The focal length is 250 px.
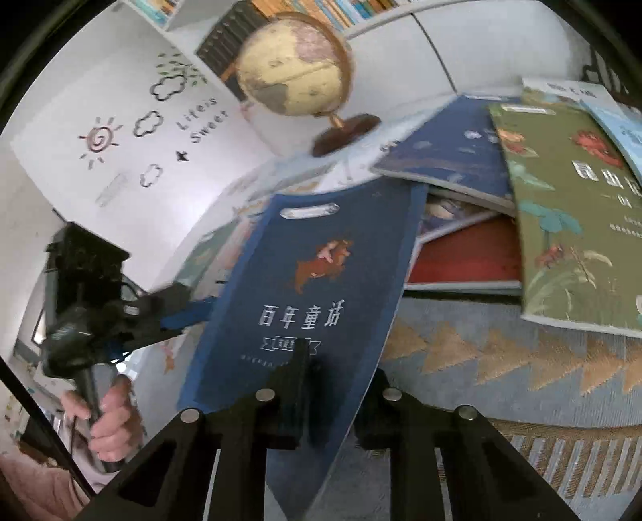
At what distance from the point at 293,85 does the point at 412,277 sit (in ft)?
1.03

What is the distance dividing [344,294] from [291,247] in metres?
0.07

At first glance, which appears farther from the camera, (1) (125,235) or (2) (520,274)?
(1) (125,235)

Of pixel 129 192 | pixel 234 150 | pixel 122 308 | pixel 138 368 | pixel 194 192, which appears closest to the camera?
pixel 122 308

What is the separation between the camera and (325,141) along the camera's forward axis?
1.245ft

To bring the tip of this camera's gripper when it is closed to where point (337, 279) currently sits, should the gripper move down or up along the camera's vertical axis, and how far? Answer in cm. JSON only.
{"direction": "up", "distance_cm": 3.9}

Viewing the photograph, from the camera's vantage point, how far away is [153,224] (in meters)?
1.29

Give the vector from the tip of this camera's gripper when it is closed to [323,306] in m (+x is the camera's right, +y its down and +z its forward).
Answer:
(-0.002, -0.023, 0.017)

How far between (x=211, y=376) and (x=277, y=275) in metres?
0.09

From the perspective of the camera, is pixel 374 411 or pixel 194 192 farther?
pixel 194 192

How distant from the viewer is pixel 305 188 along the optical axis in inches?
12.82

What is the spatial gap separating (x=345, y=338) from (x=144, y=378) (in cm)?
35.6

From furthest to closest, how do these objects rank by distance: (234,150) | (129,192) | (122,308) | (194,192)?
(234,150), (194,192), (129,192), (122,308)

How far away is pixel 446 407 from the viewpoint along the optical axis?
8.9cm

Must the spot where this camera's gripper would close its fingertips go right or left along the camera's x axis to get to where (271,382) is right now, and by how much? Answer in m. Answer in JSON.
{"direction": "left", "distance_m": 0.022}

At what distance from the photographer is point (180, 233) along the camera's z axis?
1.45m

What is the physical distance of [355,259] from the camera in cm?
15.1

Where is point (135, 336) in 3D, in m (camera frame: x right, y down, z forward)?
(-0.184, 0.051, 0.185)

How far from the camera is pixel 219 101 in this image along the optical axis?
147.7 centimetres

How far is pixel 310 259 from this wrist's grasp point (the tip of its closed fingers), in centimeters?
7.2

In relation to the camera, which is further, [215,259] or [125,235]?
[125,235]

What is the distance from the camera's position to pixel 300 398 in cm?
8.0

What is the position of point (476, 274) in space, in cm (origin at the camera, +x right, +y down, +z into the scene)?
(8.0, -0.5, 11.2)

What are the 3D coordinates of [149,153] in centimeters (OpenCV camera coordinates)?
(-117.3, -88.0, 117.6)

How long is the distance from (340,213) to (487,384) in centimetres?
15.2

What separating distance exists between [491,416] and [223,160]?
2.02m

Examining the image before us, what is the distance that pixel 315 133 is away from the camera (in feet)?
1.70
